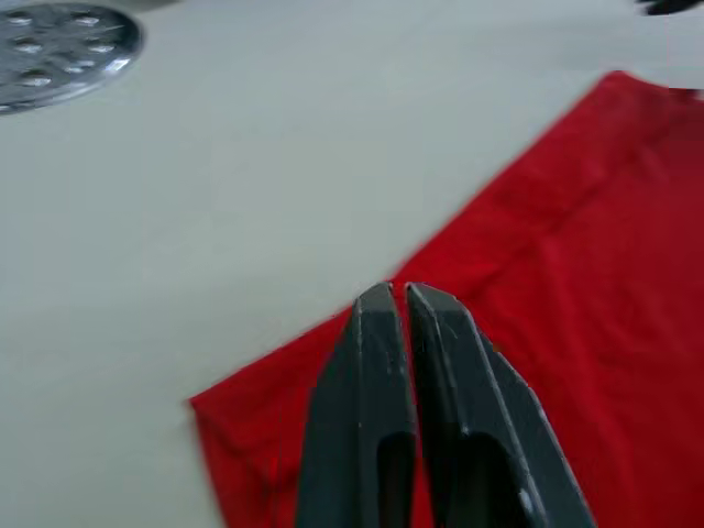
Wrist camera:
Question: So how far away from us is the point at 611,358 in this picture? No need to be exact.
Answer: 0.19 m.

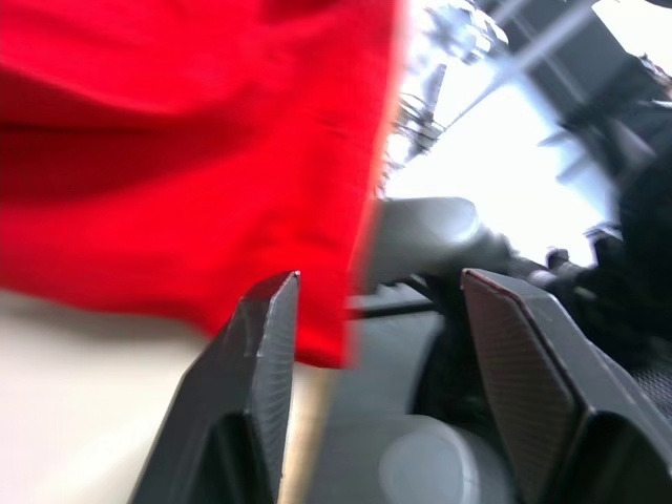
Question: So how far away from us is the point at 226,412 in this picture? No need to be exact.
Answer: 0.06 m.

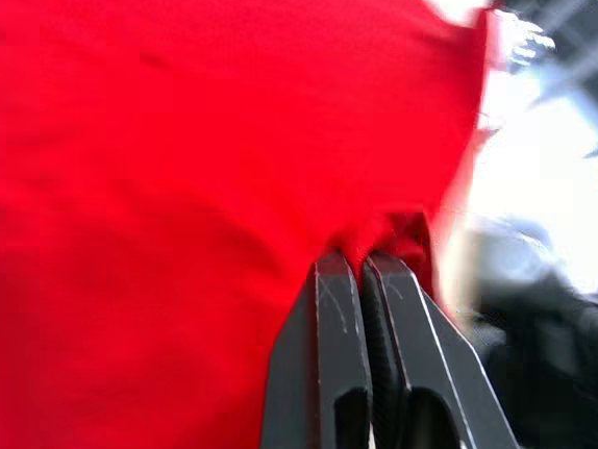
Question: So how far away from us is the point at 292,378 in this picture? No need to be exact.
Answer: 0.06 m.

